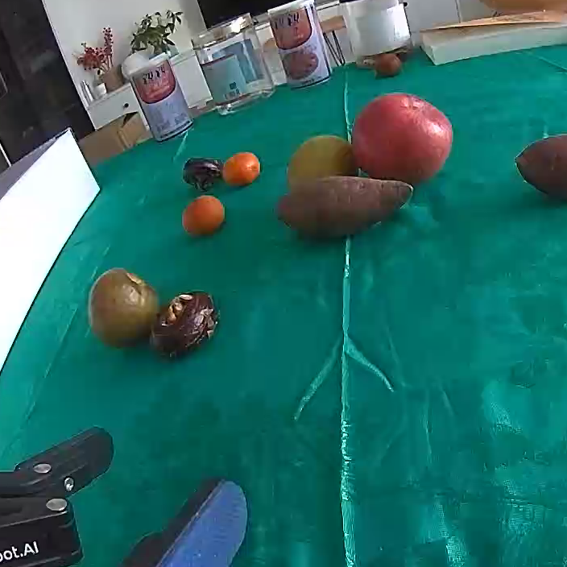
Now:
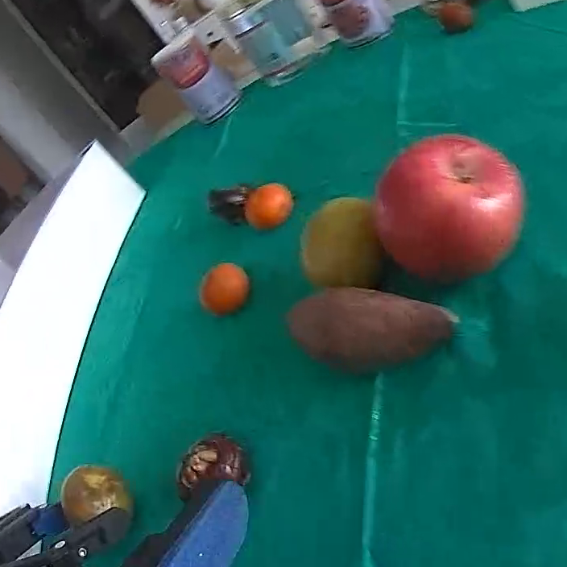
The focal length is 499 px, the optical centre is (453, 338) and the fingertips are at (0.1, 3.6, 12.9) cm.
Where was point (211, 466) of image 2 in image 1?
[184, 314]
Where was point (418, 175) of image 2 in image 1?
[385, 109]
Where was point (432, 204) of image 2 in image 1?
[396, 123]
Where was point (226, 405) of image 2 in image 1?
[205, 285]
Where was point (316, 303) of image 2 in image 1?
[305, 186]
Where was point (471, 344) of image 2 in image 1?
[418, 217]
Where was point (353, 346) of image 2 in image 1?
[337, 204]
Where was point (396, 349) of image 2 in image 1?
[370, 205]
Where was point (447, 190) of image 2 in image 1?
[407, 115]
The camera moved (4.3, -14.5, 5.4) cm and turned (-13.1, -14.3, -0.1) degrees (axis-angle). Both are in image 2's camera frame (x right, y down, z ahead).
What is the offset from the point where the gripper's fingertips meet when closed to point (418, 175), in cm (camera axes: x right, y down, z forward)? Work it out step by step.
In image 1: (385, 109)
Lens distortion: too large to triangulate
Depth ≈ 20.1 cm
Right of the camera ≈ -1.5 cm
Down from the camera ≈ -6.8 cm
Offset = (right, down, depth) - fingertips = (-1.5, -6.8, 20.1) - (0.1, 3.6, 12.9) = (-1.6, -10.4, 7.2) cm
Between the fingers? no
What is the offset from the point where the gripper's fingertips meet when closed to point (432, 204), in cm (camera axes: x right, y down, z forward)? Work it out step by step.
In image 1: (396, 123)
Lens distortion: too large to triangulate
Depth ≈ 19.9 cm
Right of the camera ≈ -0.8 cm
Down from the camera ≈ -5.5 cm
Offset = (right, down, depth) - fingertips = (-0.8, -5.5, 19.9) - (0.1, 3.6, 12.9) = (-0.9, -9.1, 7.0) cm
Between the fingers? no
